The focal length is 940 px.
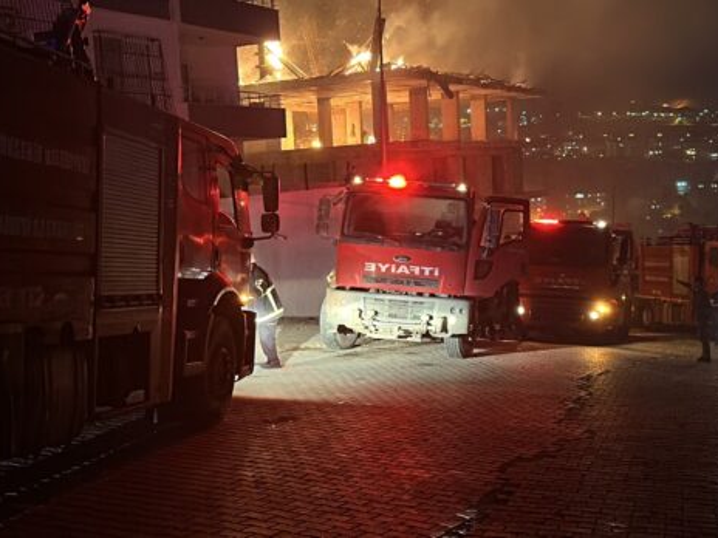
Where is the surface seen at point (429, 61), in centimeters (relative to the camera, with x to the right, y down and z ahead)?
(396, -1173, 5318)

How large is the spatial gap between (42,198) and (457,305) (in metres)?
9.92

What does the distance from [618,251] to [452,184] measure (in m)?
7.18

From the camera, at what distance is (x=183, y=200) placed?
851cm

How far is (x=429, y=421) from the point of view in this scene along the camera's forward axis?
378 inches

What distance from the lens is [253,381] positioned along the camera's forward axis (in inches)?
510

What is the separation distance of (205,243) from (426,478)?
3.36m

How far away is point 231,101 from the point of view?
30.3 meters

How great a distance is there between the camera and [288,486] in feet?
22.2

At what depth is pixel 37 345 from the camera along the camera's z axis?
6.19 m

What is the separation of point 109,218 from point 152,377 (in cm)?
146

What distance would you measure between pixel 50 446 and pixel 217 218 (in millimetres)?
3678

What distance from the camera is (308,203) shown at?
24.0 metres

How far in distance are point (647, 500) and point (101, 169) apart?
4.59 meters

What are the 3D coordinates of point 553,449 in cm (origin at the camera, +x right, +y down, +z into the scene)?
(170, 158, 828)

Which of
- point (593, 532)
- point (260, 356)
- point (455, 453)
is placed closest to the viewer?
point (593, 532)

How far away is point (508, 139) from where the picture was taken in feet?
148

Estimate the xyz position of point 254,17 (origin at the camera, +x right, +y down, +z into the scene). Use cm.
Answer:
(-317, -763, 2852)

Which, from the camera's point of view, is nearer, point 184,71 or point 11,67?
point 11,67

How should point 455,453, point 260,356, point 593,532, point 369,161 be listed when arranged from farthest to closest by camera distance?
point 369,161 → point 260,356 → point 455,453 → point 593,532

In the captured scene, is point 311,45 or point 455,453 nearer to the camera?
point 455,453

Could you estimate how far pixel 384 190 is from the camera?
51.3 ft

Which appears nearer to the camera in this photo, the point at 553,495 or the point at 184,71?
the point at 553,495
